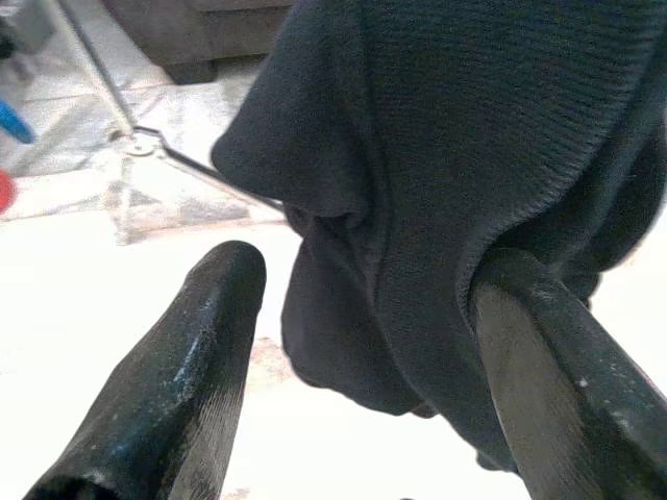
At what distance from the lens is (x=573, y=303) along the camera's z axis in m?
0.070

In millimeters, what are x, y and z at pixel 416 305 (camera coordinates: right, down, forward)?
(23, 15, 118)

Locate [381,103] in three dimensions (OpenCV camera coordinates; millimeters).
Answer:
(11, -32, 90)

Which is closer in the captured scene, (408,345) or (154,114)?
(408,345)

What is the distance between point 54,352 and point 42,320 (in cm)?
8.1

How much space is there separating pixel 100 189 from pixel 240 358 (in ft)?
3.418

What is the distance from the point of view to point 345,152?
0.097 m

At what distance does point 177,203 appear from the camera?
36.33 inches

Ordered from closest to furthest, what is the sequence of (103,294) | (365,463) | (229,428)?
1. (229,428)
2. (365,463)
3. (103,294)

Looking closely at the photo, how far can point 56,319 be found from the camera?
0.839m

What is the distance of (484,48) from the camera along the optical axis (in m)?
0.078

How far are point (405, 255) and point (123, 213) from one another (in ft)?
3.097

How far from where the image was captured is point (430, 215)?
10.2 cm

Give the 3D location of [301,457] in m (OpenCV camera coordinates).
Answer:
(-0.052, 0.342, 0.690)

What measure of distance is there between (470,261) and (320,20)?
2.31 inches

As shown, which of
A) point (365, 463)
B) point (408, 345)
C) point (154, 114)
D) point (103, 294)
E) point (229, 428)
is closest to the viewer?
point (229, 428)

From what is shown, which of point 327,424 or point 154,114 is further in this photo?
point 154,114

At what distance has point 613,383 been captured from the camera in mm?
57

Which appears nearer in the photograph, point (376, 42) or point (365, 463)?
point (376, 42)

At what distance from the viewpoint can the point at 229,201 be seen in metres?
0.911

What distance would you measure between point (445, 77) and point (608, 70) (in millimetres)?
27

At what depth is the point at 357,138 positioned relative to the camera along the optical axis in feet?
0.310

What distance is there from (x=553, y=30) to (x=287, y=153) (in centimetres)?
5.9
